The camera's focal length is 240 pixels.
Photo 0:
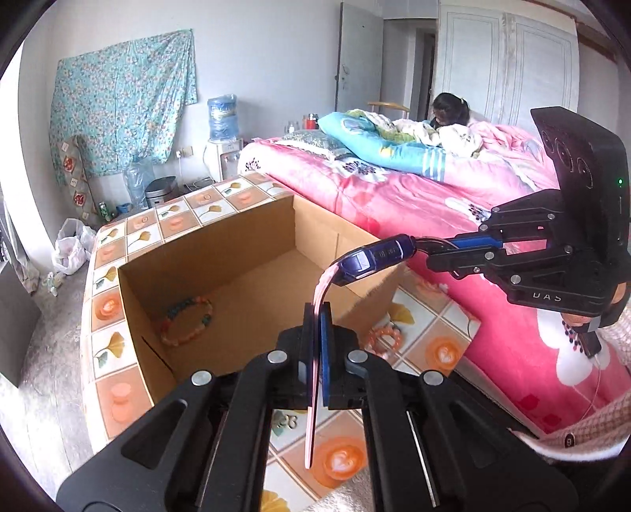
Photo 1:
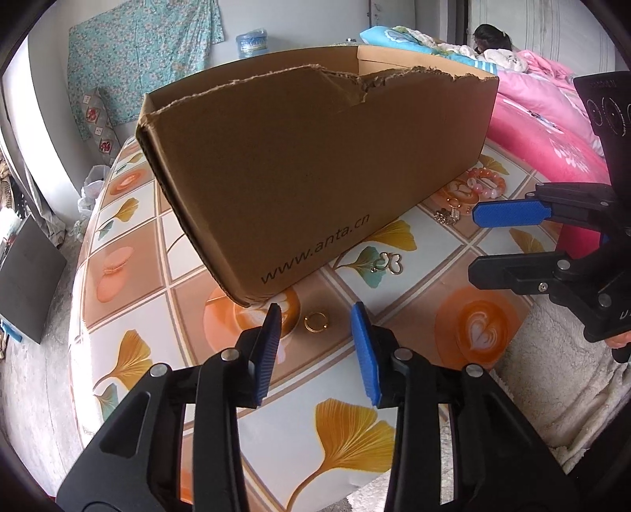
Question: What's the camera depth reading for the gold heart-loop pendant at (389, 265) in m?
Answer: 0.151

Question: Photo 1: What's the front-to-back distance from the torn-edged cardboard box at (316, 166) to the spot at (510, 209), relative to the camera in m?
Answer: 0.023

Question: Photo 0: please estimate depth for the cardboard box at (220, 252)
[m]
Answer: 0.347

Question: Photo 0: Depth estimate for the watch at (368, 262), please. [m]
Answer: 0.106

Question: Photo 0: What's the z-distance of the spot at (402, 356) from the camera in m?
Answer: 0.286

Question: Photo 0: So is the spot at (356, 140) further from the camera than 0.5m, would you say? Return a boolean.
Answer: True

